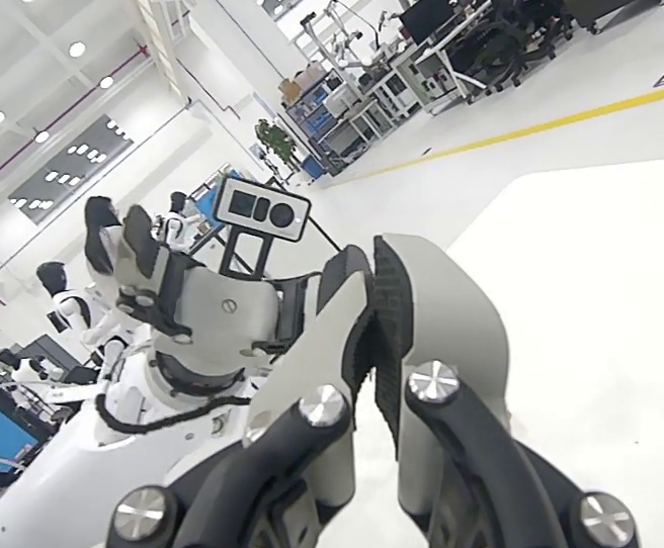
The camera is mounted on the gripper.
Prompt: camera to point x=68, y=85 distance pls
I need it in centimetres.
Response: 571.2

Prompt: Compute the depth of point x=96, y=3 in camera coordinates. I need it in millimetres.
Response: 5008

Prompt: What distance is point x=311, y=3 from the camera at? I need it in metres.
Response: 6.116

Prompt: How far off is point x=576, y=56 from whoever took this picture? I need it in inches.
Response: 131.2

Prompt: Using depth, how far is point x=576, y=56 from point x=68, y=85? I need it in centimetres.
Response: 541.1

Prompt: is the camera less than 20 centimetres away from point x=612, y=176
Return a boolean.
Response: False

